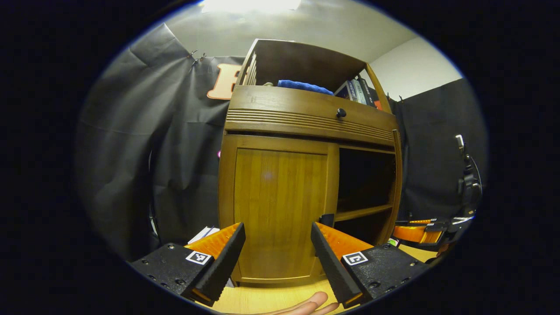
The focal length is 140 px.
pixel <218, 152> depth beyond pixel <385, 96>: 246 mm
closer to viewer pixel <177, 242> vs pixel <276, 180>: pixel <276, 180>
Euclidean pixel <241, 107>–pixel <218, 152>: 419 mm
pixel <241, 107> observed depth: 289 mm
